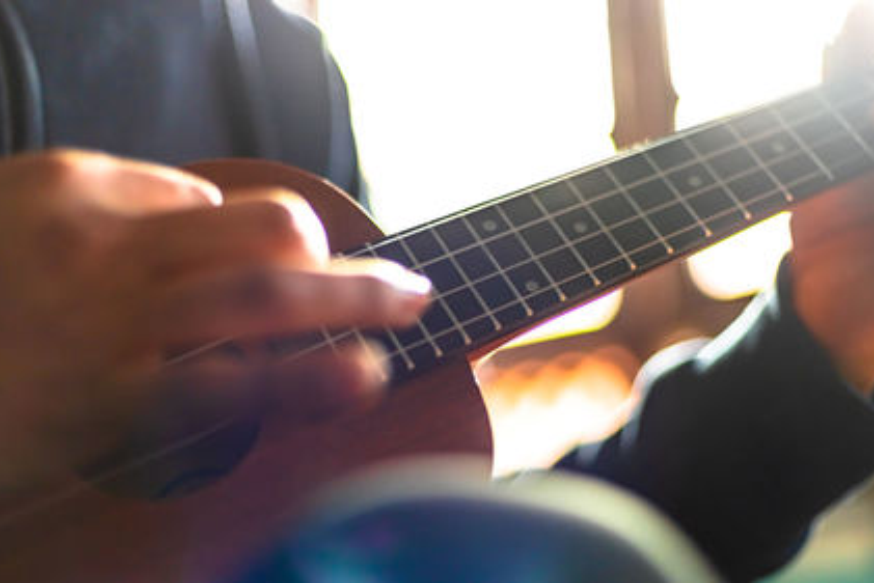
Measured from the camera, the spot at pixel (366, 428) is 44.8 cm away.
Of the fretboard and the sound hole, the one farther from the camera is the fretboard.
Comparing the spot at pixel (123, 303) and the spot at pixel (594, 189), the more distant object is the spot at pixel (594, 189).
The direct distance between the fretboard at (623, 218) and the sound hole at (171, 463) works out to 18.2 cm.
